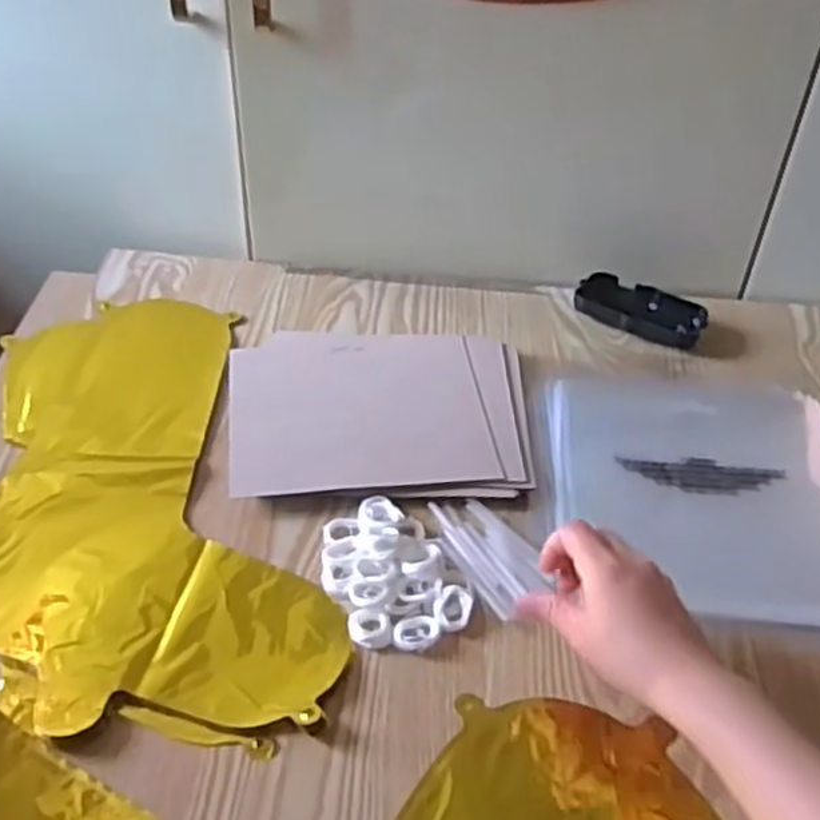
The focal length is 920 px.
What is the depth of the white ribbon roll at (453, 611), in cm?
56.6
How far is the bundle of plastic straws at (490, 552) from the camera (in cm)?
61.6
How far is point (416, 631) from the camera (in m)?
0.556
